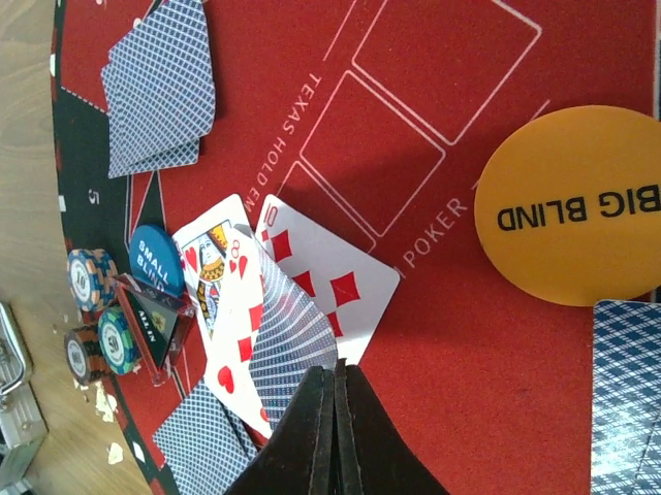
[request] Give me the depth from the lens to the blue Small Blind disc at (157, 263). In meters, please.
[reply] 0.216
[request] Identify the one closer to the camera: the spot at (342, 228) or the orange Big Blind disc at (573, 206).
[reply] orange Big Blind disc at (573, 206)
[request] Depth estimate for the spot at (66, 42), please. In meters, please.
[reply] 0.250
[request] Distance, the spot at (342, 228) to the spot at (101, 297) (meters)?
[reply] 0.184
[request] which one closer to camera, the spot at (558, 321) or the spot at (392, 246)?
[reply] spot at (558, 321)
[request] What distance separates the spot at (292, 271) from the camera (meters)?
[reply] 0.159
